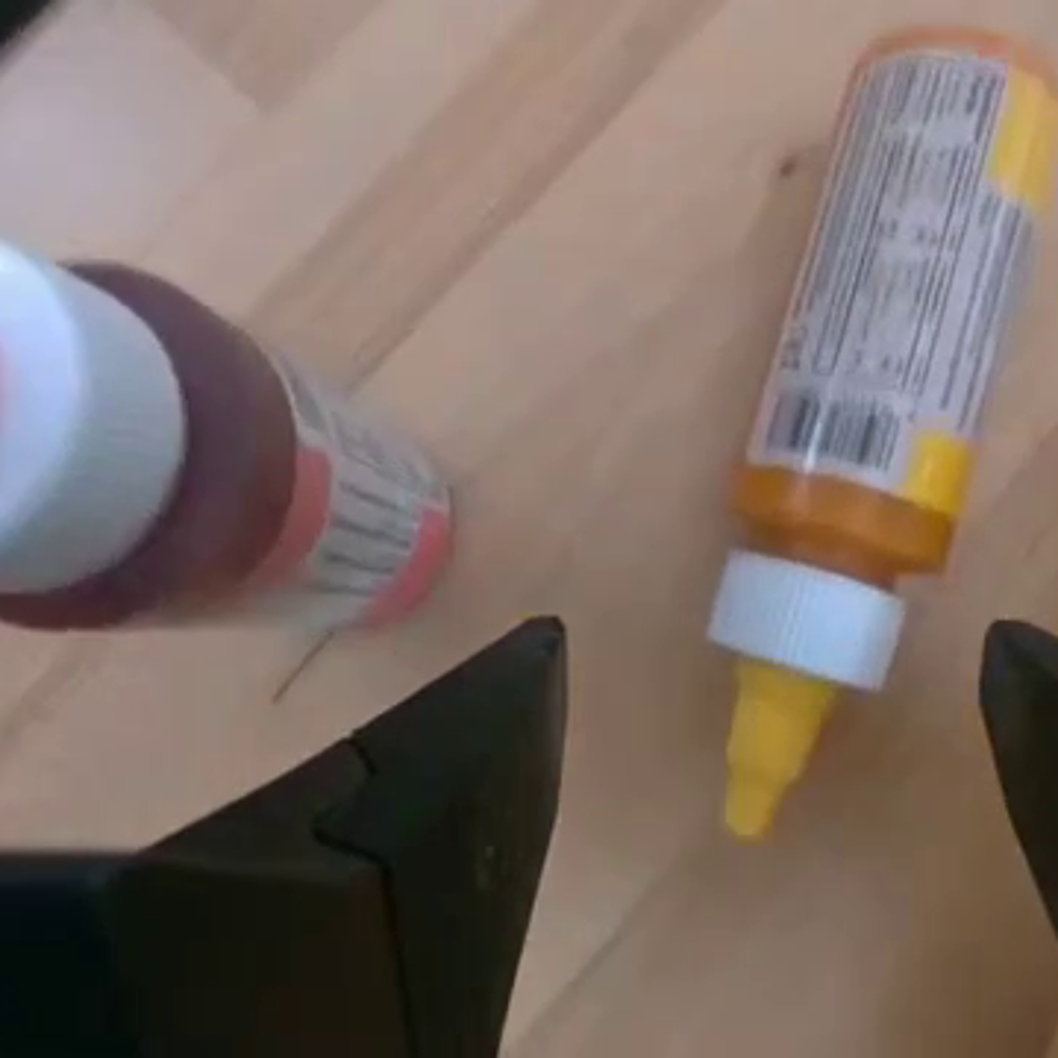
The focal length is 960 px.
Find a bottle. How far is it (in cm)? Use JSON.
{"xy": [918, 263], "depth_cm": 13.4}
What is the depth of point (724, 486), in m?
0.163
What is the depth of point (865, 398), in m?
0.132
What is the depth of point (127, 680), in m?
0.161
